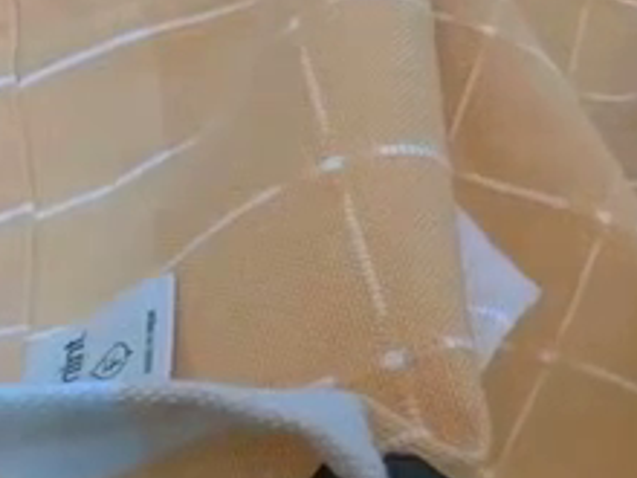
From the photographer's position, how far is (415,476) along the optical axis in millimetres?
97

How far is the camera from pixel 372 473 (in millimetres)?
93

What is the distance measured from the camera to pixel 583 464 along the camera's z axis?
0.188 metres

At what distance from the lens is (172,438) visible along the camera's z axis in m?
0.101

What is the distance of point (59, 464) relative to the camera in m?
0.106
